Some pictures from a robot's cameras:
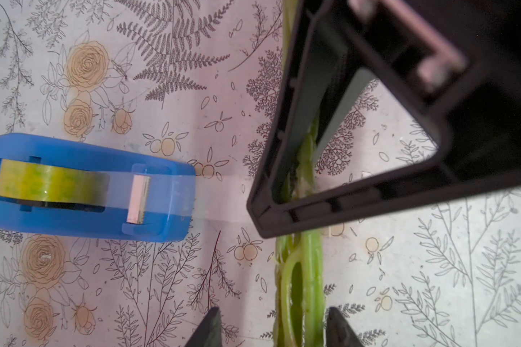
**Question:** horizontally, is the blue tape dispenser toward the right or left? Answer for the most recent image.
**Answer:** Left.

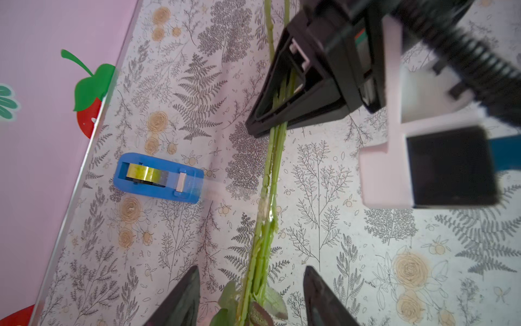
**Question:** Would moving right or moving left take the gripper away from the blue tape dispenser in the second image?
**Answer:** Right.

